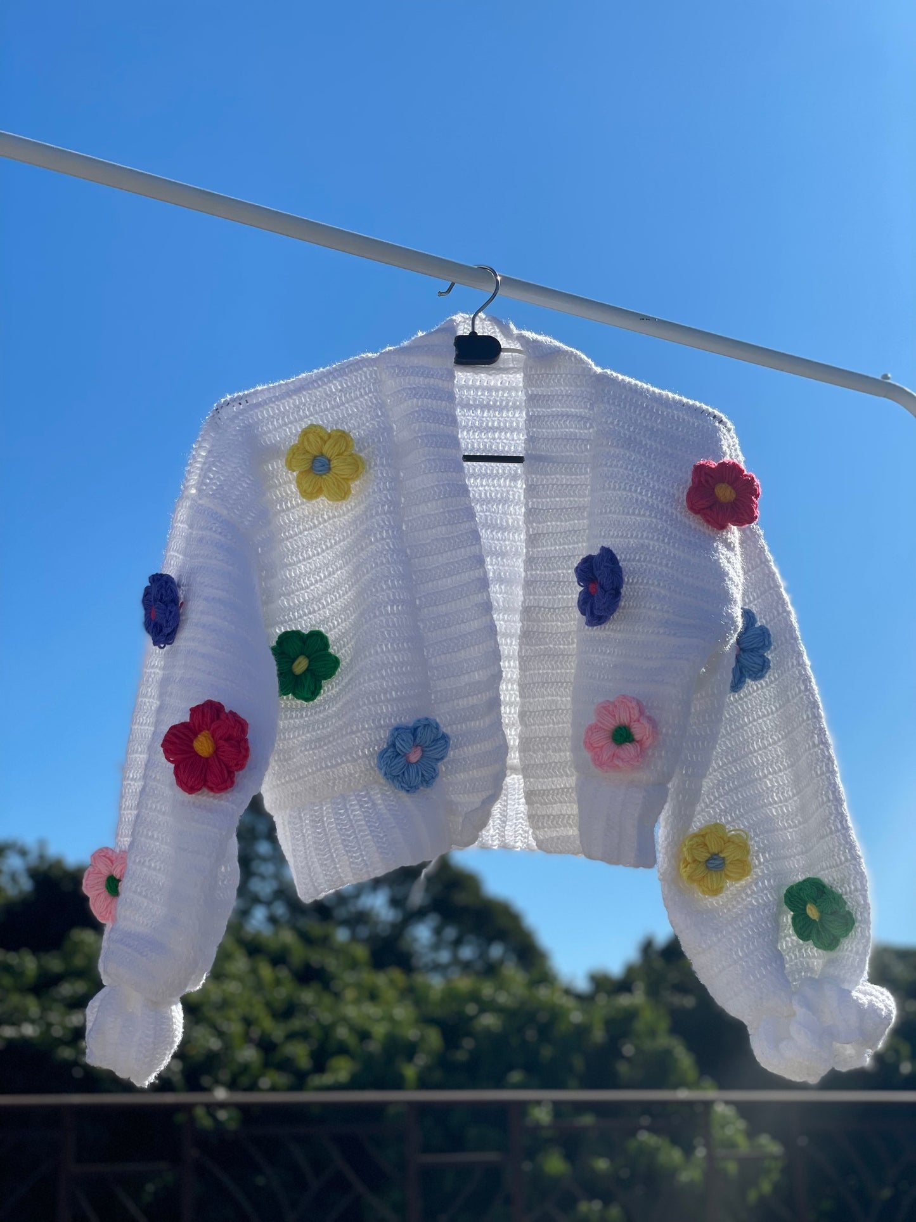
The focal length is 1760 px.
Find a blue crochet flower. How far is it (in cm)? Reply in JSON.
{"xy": [750, 652], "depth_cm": 159.8}
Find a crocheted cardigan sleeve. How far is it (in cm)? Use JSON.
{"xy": [150, 796], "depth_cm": 145.9}
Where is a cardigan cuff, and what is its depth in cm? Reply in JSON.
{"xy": [823, 1030], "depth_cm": 146.8}
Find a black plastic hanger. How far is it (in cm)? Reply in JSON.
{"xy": [480, 353], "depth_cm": 157.5}
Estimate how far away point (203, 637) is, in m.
1.497
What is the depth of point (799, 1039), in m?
1.461
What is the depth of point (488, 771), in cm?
151.3
